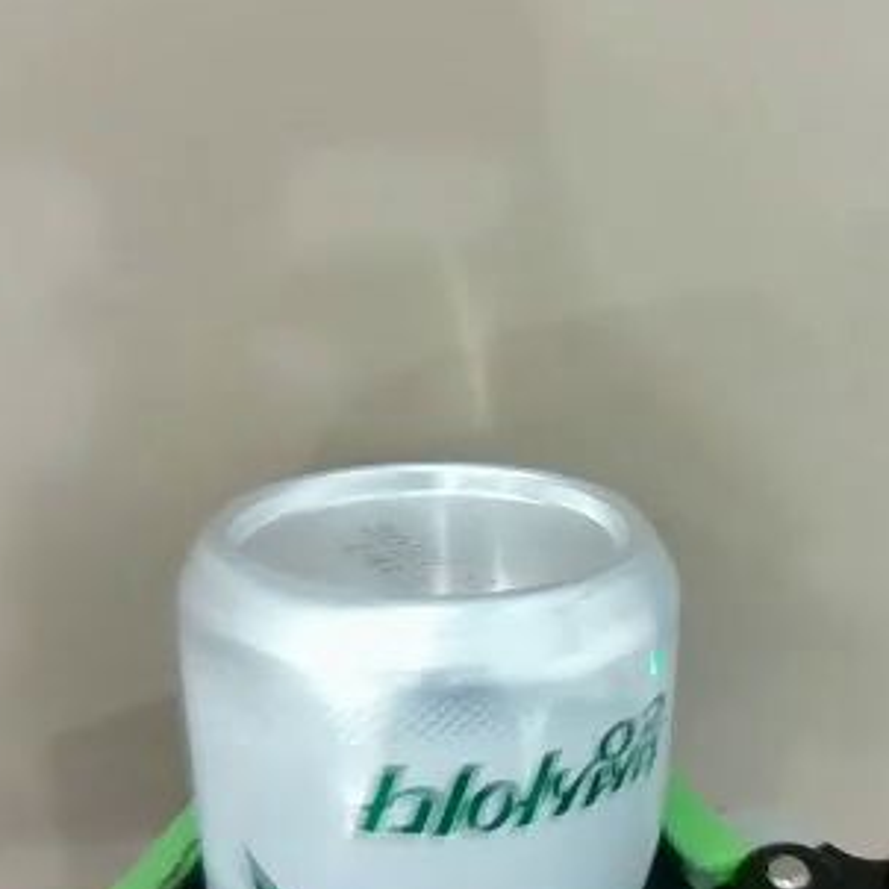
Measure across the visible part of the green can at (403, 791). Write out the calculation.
Actual size ~ 4.6 cm
Edges: (193, 806), (666, 773)
Size in pixels = sqrt((666 - 193)**2 + (806 - 773)**2) = 474 px
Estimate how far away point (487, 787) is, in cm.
8.6
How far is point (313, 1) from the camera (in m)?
0.115
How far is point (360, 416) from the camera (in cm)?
13.0
